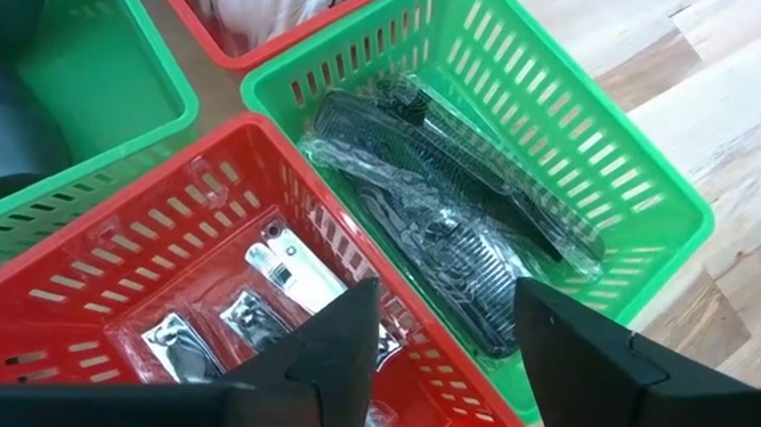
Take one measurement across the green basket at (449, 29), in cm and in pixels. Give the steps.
True size ≈ 16.3 cm
Edges: (333, 25), (708, 235)
Apparent size = √((708 − 333)² + (235 − 25)²) = 430 px
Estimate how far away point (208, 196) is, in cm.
16.0
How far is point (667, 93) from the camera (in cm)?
24.9
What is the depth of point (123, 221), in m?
0.141
